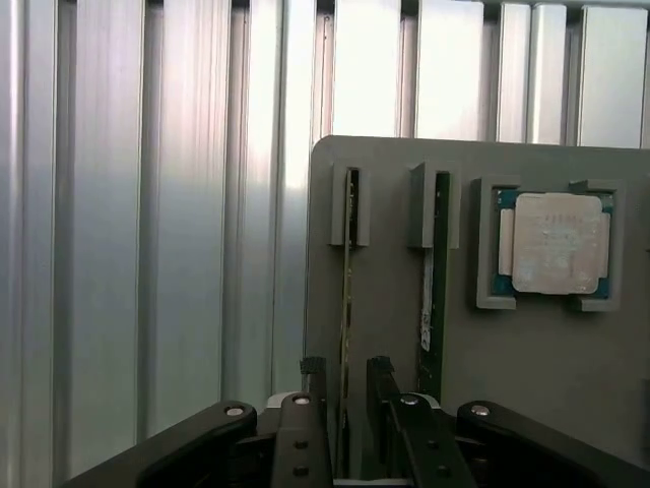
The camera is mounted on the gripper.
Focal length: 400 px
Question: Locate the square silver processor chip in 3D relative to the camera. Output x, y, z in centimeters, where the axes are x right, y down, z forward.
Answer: (10.1, -0.2, 17.1)

